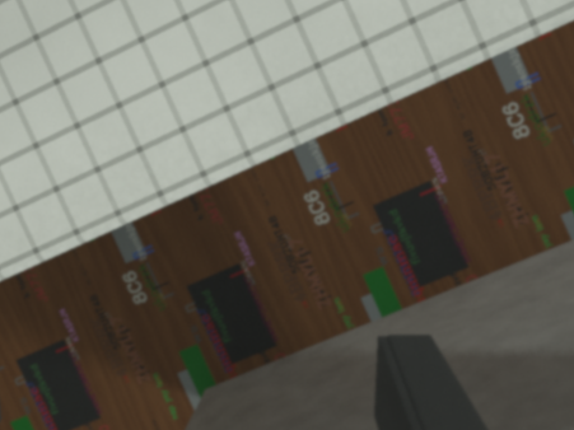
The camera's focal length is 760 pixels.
- Report the depth difference of the spot at pixel (261, 323) with respect to the spot at pixel (503, 429). (Unit: meters)
= 0.53
- Estimate the camera's range to the spot at pixel (343, 316). (Unit: meters)
= 1.23
- Please tell me the depth of the spot at pixel (233, 92) as seen from the camera. (Unit: meters)
= 0.28
- distance camera the spot at pixel (257, 281)
(Unit: meters)
= 1.23
- If you stretched a string from the spot at pixel (261, 323) straight to the spot at pixel (233, 92), how long would it be? (Unit: meters)
= 0.99
- Tell me the distance from the viewpoint to the spot at pixel (313, 369). (Unit: meters)
= 1.12
